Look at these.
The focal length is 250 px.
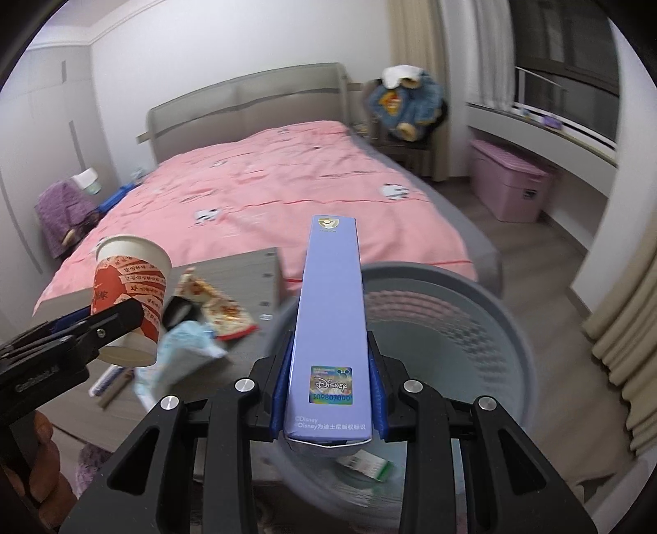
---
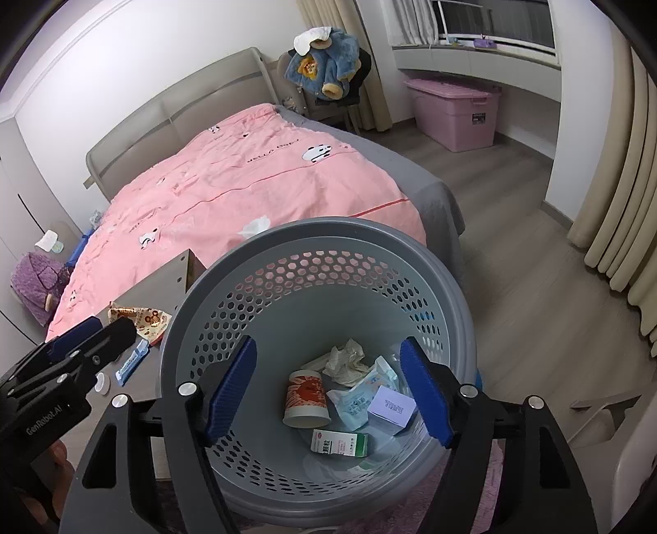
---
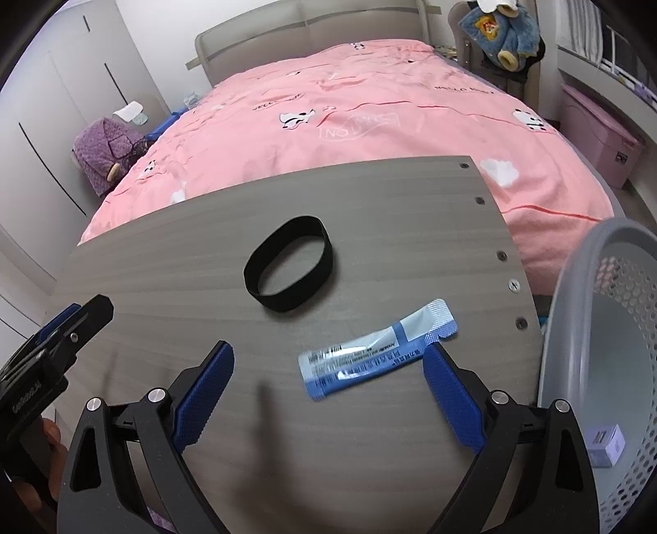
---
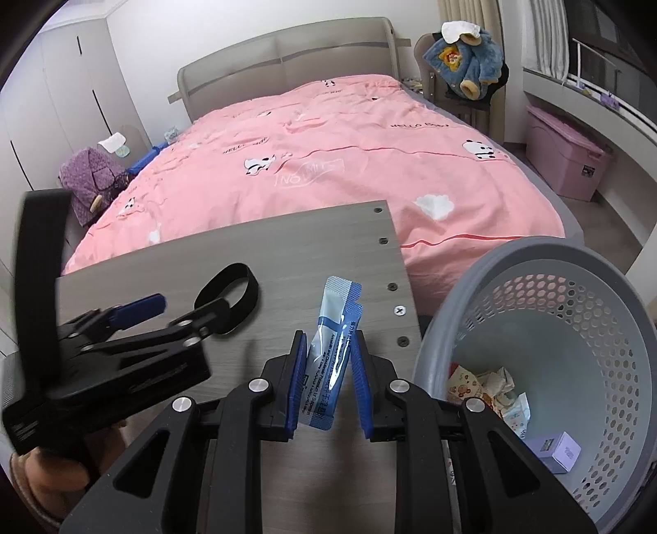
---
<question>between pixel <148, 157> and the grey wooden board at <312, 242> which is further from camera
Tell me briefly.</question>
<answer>I think pixel <148, 157>.</answer>
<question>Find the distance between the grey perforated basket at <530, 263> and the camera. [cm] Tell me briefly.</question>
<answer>Around 16.3 cm.</answer>
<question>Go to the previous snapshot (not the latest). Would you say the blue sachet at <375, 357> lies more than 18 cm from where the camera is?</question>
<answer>No</answer>
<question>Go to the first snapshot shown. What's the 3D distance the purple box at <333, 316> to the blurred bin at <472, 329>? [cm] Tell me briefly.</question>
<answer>Around 22.6 cm, point to point.</answer>
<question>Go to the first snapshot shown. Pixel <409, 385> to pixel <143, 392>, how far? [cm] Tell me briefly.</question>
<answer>roughly 24.8 cm</answer>
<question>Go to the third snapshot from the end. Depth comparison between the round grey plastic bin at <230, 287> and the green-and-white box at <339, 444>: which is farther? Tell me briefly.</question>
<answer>The green-and-white box is the more distant one.</answer>
